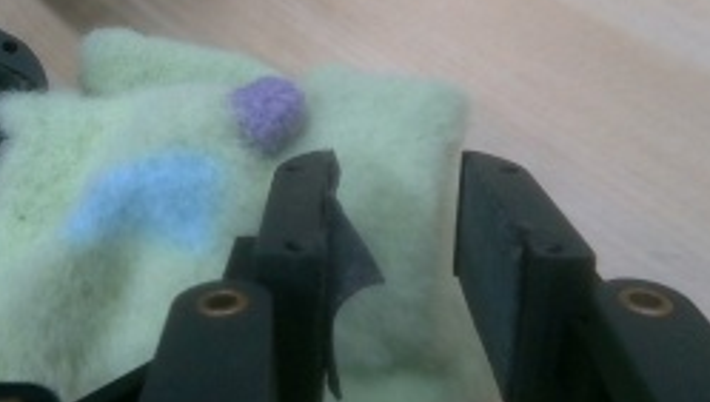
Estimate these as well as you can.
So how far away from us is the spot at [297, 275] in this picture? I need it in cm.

Approximately 6.9cm.

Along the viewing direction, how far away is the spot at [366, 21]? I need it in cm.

The depth is 18.0cm.

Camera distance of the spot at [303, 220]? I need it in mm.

Looks like 75mm.

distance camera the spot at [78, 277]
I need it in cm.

Maybe 9.3cm.

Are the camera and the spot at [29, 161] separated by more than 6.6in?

no

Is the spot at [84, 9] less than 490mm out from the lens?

yes

